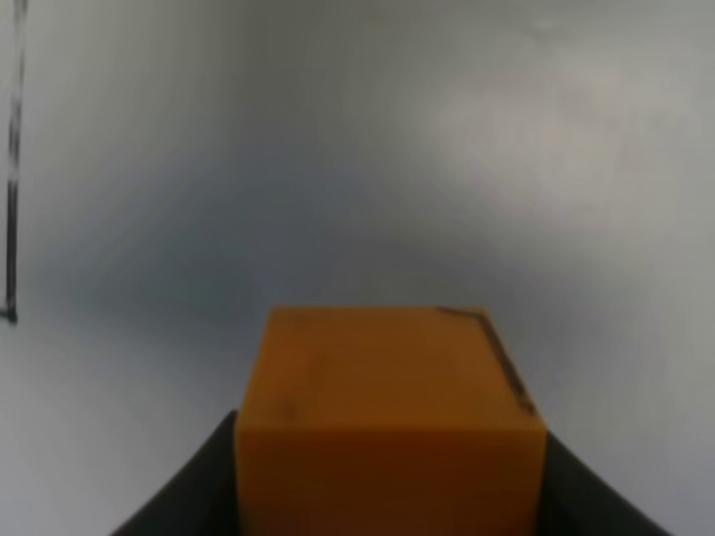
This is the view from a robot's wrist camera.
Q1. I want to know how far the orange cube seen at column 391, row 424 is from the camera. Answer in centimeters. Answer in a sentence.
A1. In this image, the depth of the orange cube seen at column 391, row 424 is roughly 8.8 centimeters.

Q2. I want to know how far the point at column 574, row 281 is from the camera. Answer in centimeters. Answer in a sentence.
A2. In this image, the depth of the point at column 574, row 281 is roughly 18.3 centimeters.

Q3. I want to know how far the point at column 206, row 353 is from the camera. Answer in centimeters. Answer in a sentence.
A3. In this image, the depth of the point at column 206, row 353 is roughly 19.5 centimeters.

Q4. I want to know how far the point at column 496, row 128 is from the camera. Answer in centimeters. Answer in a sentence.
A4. In this image, the depth of the point at column 496, row 128 is roughly 17.5 centimeters.

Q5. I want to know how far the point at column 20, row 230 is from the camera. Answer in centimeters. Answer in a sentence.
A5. In this image, the depth of the point at column 20, row 230 is roughly 18.9 centimeters.

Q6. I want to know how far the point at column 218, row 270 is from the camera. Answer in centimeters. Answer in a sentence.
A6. In this image, the depth of the point at column 218, row 270 is roughly 19.0 centimeters.

